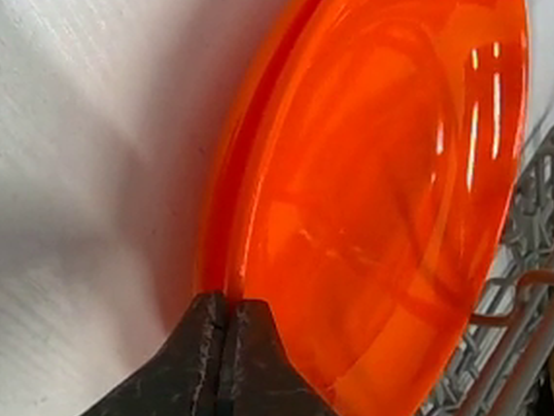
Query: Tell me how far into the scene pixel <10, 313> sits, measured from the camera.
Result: 5.6 inches
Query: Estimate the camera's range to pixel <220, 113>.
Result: 6.7 inches
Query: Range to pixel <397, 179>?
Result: 8.9 inches
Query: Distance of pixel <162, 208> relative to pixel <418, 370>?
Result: 4.7 inches
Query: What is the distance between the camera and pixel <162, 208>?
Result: 6.5 inches
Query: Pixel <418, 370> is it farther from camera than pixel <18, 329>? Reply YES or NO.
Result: YES
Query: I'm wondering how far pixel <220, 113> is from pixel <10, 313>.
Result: 2.4 inches
